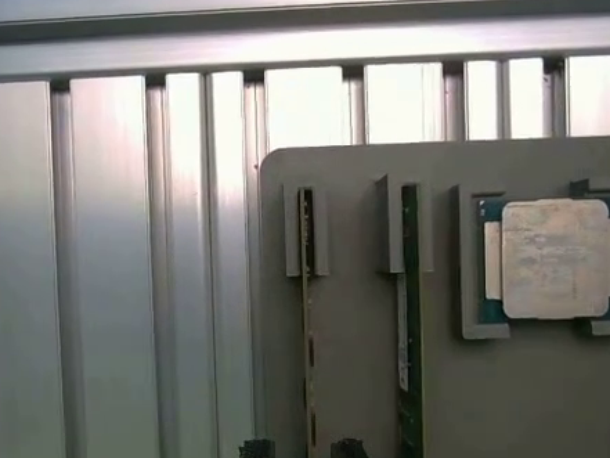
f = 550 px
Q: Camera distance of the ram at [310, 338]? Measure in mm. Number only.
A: 204
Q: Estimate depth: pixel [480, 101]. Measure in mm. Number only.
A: 228
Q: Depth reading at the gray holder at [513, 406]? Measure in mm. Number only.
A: 213
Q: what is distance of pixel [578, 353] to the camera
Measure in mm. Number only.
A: 215
